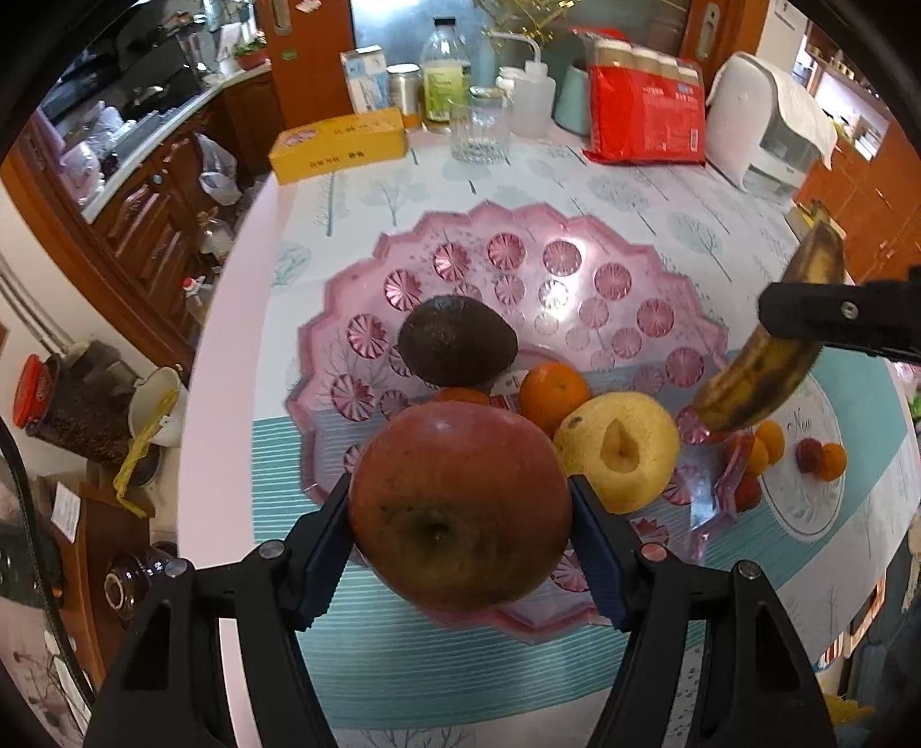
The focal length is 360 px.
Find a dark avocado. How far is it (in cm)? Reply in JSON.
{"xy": [454, 339], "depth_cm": 19.8}
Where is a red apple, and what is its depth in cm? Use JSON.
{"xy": [460, 507], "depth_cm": 7.9}
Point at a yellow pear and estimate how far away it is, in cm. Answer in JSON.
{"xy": [622, 448], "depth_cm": 16.4}
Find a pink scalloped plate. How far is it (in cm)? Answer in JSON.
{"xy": [517, 270], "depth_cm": 25.7}
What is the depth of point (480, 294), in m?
0.26
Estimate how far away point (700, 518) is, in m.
0.15
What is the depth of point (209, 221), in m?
1.07
